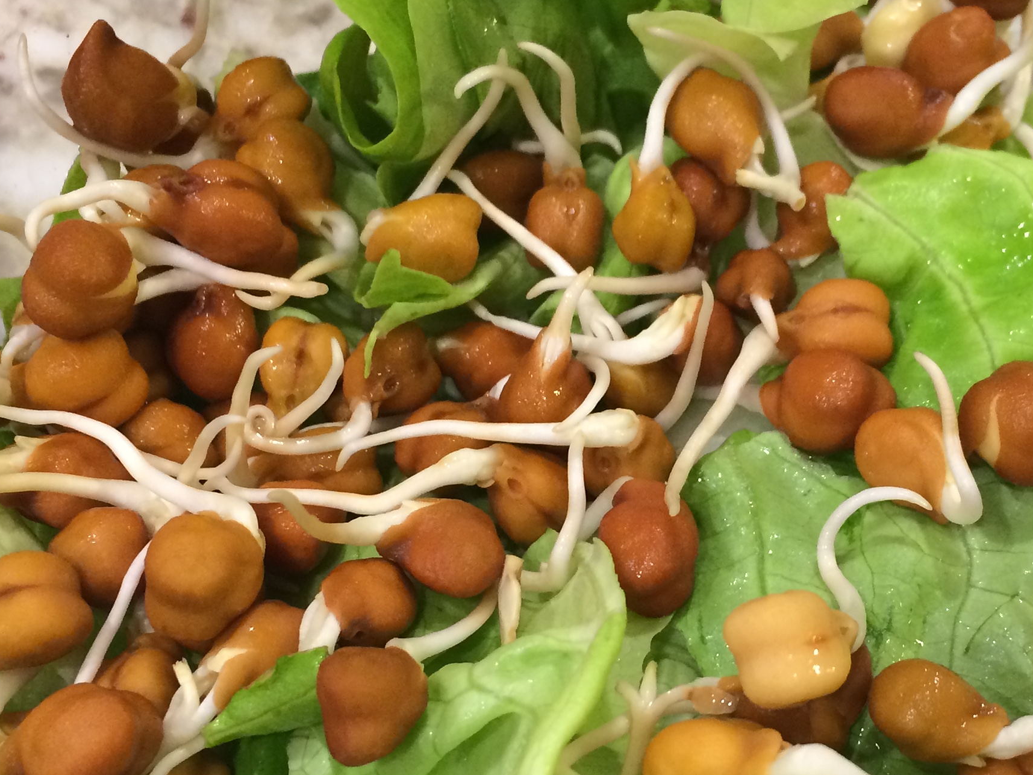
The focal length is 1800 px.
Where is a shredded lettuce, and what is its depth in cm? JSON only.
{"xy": [1020, 264], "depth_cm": 14.9}
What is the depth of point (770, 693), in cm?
12.7
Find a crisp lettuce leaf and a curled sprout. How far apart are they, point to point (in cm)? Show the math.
Crisp lettuce leaf: at (904, 589), depth ~ 14.0 cm
Curled sprout: at (831, 553), depth ~ 13.6 cm
Offset in the image plane ~ 0.7 cm
Depth offset = 14.0 - 13.6 = 0.4 cm
Straight-line distance = sqrt(offset in the image plane**2 + depth offset**2) = sqrt(0.7**2 + 0.4**2) = 0.8 cm
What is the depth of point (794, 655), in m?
0.127
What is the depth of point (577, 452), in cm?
13.7
